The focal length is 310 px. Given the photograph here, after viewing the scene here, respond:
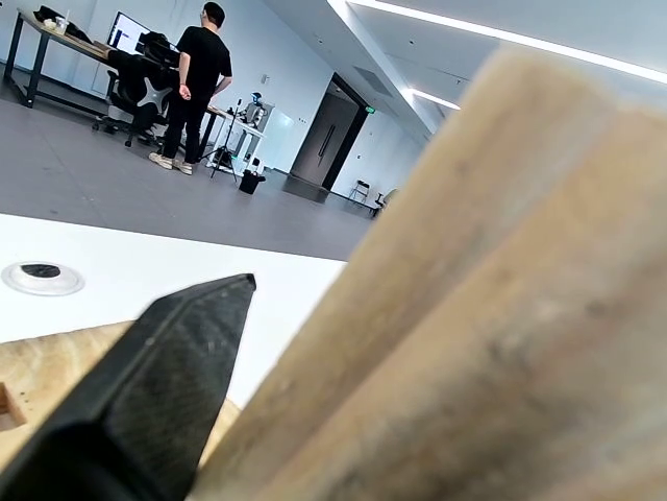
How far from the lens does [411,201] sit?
5.7 cm

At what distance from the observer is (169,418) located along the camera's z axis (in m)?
0.06

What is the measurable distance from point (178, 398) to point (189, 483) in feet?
0.06

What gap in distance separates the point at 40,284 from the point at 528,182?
0.40m

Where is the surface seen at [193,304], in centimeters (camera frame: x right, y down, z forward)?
(-3.4, 0.8, 6.8)

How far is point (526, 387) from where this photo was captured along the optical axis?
4.8 centimetres

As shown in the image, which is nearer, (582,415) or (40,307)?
(582,415)

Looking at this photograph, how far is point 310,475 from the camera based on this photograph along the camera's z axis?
60 millimetres

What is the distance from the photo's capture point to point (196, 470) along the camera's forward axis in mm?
69

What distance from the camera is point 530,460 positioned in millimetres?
50

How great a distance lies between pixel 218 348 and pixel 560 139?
0.261 ft

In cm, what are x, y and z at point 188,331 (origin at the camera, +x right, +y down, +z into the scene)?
(-3.4, 1.3, 6.5)

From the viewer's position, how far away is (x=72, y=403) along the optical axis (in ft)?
0.16

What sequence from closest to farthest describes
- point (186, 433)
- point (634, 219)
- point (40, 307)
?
point (634, 219) < point (186, 433) < point (40, 307)

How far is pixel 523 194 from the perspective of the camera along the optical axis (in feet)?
0.17

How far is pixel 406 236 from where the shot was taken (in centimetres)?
5.6

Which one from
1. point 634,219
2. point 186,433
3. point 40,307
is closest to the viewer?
point 634,219

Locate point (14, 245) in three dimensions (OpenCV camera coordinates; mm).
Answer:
(-334, -21, 310)

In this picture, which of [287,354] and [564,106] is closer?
[564,106]

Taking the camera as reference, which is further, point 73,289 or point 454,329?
point 73,289

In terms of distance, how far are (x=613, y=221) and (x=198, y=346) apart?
78 millimetres

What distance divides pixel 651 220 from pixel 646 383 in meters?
0.02

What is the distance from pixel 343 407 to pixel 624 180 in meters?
0.06
